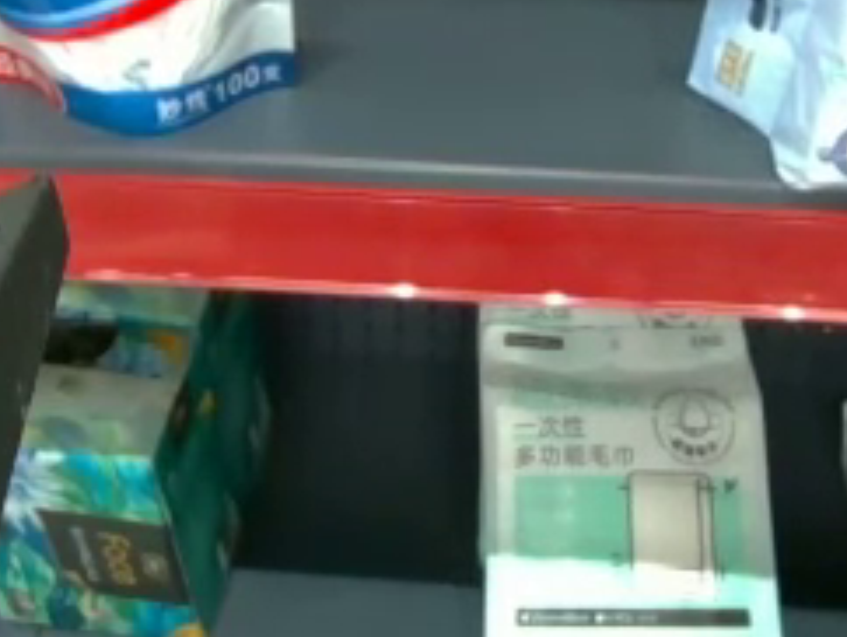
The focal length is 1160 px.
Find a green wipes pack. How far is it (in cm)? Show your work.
Position in the image: (624, 456)
Edge pixels: (483, 516), (766, 509)
Span in pixels = sqrt((766 - 483)^2 + (516 - 509)^2) = 283 px
Actual span: about 16.0 cm
Distance = focal length * actual span / span in pixels = 1160 * 16.0 / 283 = 65.6 cm
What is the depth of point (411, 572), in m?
0.71
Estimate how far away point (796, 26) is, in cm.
38.0
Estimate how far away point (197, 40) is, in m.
0.39
